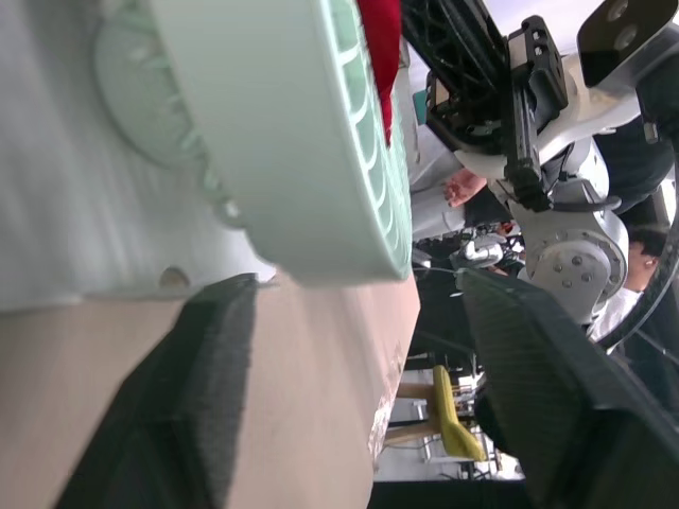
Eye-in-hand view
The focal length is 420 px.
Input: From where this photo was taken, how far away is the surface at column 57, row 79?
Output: Looking through the camera, the surface at column 57, row 79 is about 9.3 cm away.
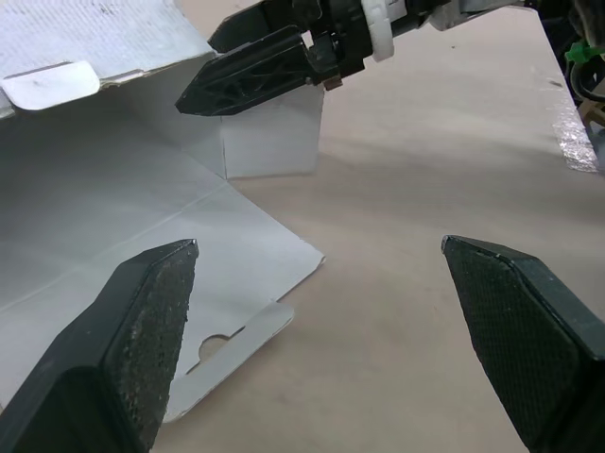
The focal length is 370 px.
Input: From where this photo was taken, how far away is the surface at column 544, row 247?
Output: Looking through the camera, the surface at column 544, row 247 is about 21.2 cm away.
